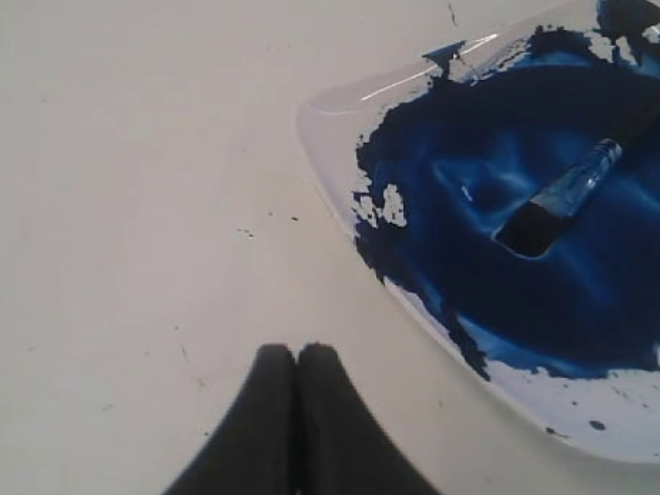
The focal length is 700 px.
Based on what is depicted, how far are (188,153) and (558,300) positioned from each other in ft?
0.64

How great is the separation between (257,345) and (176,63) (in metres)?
0.22

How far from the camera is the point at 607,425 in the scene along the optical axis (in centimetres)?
24.5

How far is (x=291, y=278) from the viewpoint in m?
0.31

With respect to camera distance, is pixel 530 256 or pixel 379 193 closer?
pixel 530 256

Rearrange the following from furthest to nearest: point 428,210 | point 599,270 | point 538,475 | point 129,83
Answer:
point 129,83 → point 428,210 → point 599,270 → point 538,475

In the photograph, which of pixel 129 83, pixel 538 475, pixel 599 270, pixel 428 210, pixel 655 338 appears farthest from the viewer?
pixel 129 83

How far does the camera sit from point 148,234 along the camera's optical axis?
32.5cm

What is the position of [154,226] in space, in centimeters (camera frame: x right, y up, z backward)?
(-8.3, 1.0, -32.8)

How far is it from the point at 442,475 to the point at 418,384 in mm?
35

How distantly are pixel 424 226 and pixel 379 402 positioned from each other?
9.1 centimetres

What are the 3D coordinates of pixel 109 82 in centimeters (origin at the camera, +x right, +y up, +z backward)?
(-13.3, 10.0, -41.2)

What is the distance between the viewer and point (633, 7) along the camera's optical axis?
0.41m

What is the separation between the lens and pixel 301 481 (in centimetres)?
9.7

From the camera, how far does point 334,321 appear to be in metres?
0.29

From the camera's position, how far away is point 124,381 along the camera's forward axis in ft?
0.89

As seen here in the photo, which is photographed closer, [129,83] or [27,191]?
[27,191]

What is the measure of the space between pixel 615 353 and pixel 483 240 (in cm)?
7.1

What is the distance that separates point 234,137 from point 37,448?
18.6 cm

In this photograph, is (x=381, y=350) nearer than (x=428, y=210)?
Yes

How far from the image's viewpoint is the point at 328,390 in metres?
0.10

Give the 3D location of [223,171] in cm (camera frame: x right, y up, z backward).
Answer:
(-5.5, 3.9, -35.5)

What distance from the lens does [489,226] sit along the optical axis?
1.054 ft
